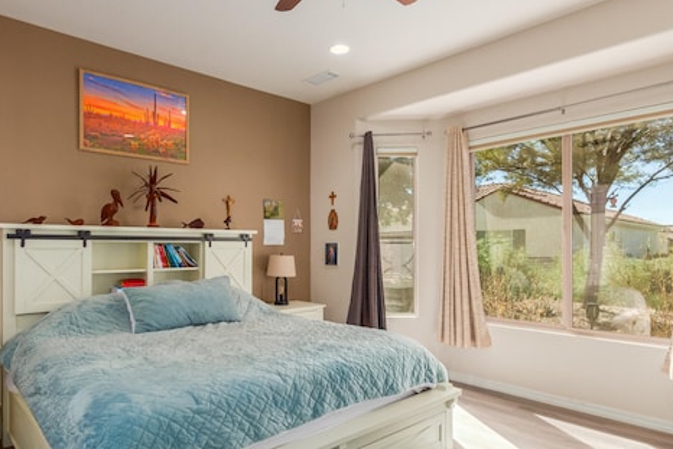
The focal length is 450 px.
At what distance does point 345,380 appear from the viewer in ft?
6.84

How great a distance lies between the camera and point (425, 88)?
401cm

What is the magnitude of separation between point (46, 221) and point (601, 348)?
419 cm

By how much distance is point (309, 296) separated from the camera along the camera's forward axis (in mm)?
4935

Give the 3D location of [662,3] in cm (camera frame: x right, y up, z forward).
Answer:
(189, 128, 287)

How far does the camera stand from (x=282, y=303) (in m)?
4.33

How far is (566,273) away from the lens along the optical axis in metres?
3.85

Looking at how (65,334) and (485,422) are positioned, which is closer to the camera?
(65,334)

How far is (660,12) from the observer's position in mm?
2870

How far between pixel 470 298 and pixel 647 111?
1.90 metres

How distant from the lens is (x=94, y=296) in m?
3.00

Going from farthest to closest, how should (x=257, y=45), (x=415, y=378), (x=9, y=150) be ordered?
(x=257, y=45) → (x=9, y=150) → (x=415, y=378)

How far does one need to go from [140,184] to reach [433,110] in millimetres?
2673

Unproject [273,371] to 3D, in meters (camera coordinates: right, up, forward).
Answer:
(-0.27, -0.64, 1.91)

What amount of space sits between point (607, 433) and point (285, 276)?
8.97 ft

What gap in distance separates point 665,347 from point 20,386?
13.3 feet

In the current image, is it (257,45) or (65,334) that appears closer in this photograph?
(65,334)

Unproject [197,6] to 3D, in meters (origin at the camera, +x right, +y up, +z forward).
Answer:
(-0.91, 1.40, 2.95)

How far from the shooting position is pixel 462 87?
147 inches

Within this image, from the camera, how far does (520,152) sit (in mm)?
4162

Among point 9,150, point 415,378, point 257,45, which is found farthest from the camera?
point 257,45

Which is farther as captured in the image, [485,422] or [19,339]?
[485,422]

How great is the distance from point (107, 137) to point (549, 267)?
376 cm
